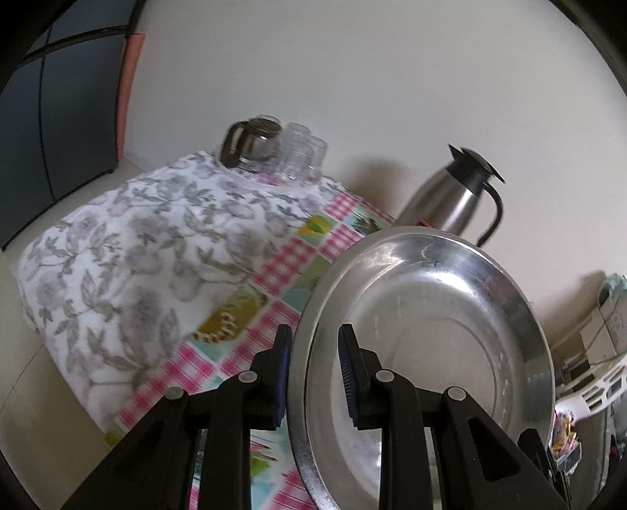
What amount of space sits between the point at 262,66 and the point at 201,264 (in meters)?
0.621

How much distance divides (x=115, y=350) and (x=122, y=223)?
21.1 centimetres

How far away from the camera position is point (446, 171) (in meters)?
0.356

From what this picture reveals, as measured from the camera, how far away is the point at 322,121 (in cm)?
55.3

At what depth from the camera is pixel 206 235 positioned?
0.339 meters

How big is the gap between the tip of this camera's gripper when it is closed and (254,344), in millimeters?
159

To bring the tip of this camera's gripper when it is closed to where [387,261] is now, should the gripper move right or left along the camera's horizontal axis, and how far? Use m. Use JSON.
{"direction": "right", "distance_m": 0.051}

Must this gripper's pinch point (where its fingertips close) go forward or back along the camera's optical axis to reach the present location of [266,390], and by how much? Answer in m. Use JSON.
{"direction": "back", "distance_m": 0.057}

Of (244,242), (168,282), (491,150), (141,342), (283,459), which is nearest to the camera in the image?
(283,459)

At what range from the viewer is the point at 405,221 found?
16.96 inches

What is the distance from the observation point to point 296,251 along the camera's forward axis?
38.6cm

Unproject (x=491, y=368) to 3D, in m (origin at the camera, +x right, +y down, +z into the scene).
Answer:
(0.154, 0.085, 0.152)

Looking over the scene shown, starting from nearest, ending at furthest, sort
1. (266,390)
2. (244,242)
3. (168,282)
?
(266,390) < (168,282) < (244,242)

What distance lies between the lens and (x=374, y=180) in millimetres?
592

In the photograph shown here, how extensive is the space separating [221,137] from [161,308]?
0.684 m

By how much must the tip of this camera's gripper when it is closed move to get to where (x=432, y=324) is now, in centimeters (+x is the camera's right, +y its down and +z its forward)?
(8.9, 0.5, 2.7)

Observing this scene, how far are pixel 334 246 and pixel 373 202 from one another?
0.277 metres

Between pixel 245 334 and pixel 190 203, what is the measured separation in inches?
10.11

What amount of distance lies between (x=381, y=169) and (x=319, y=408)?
59.2cm

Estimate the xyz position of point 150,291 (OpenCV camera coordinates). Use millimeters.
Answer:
(-202, 27, 250)

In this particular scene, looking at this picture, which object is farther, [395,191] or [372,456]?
[395,191]

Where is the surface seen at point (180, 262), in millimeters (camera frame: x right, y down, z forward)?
(-180, -10, 295)

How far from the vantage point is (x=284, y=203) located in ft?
1.526

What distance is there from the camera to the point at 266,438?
19.9 cm

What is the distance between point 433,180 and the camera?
0.377 meters

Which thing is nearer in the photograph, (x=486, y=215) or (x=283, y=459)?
(x=283, y=459)

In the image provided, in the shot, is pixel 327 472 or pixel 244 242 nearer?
pixel 327 472
